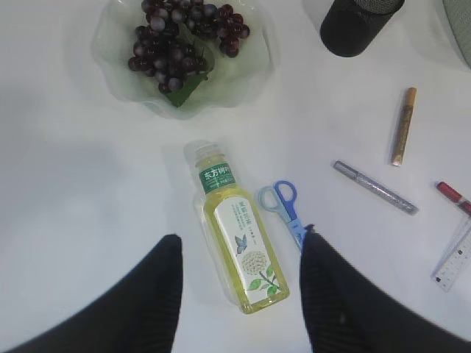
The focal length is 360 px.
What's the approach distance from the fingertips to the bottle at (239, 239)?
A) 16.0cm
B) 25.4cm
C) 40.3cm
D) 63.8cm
B) 25.4cm
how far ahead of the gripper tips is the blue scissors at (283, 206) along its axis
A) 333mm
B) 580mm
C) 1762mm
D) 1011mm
A) 333mm
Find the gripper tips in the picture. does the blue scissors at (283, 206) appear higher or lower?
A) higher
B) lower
A) higher
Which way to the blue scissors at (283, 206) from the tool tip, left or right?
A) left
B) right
B) right
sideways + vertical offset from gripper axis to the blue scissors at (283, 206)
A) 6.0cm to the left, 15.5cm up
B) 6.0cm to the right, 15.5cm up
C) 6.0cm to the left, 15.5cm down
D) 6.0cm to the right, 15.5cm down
D) 6.0cm to the right, 15.5cm down
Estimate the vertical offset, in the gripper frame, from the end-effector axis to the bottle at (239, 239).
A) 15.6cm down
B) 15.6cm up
A) 15.6cm down
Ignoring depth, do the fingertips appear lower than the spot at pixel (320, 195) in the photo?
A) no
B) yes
B) yes
